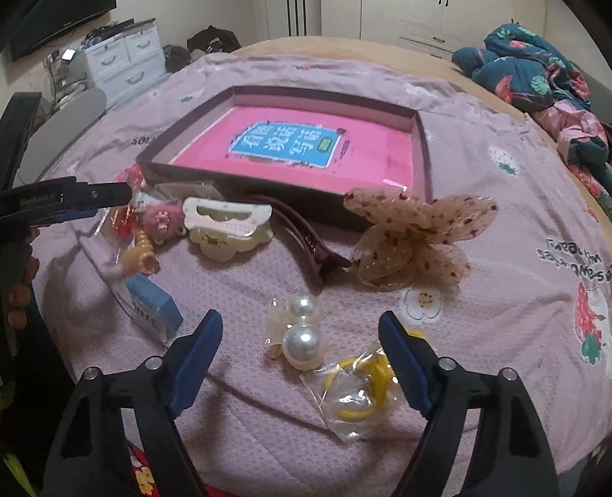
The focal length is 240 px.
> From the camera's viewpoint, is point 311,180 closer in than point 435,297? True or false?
False.
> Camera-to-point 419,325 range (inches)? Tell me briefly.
The camera is separated from point 419,325 by 5.8 inches.
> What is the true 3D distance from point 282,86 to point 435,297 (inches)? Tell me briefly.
Measured in 3D, the distance from point 282,86 to point 435,297 is 14.1 inches.
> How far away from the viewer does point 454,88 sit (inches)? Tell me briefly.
Point 454,88 appears at a camera distance of 17.0 inches.
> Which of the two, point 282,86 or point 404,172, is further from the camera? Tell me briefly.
Given point 282,86 and point 404,172, the farther one from the lens is point 282,86.
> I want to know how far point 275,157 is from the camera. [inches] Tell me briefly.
The camera sees point 275,157 at a depth of 10.1 inches.
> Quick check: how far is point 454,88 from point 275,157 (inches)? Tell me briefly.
In the real scene, point 454,88 and point 275,157 are separated by 21.6 inches, point to point.
